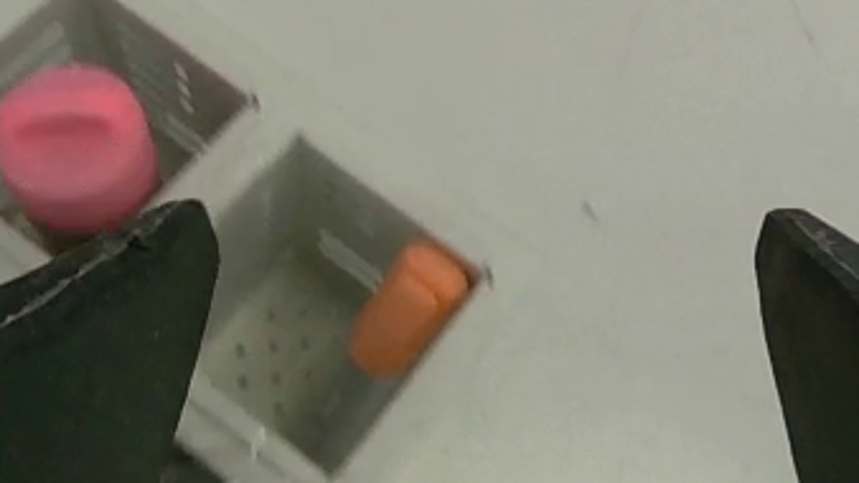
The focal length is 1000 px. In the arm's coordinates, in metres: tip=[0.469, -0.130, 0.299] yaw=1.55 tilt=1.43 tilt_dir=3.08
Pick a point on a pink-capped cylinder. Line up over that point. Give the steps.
Pink-capped cylinder: at (69, 138)
Spot straight below the gripper: (367, 448)
Gap right in the picture ≈ -0.091 m
Gap up in the picture ≈ 0.072 m
Picture right, in the arm's axes = (cos(yaw), sin(yaw)) = (cos(1.55), sin(1.55)) = (0.021, 1.000)
Picture up, in the arm's axes = (-sin(yaw), cos(yaw)) = (-1.000, 0.021)
Move = gap right · picture right + gap up · picture up = -0.091 · (0.021, 1.000) + 0.072 · (-1.000, 0.021) = (-0.074, -0.089) m
New position = tip + move = (0.469, -0.130) + (-0.074, -0.089) = (0.395, -0.219) m
Length of the move = √((-0.074)² + (-0.089)²) = 0.116 m
Lined up before the move (within 0.02 m)? 0.116 ≥ 0.02, so no
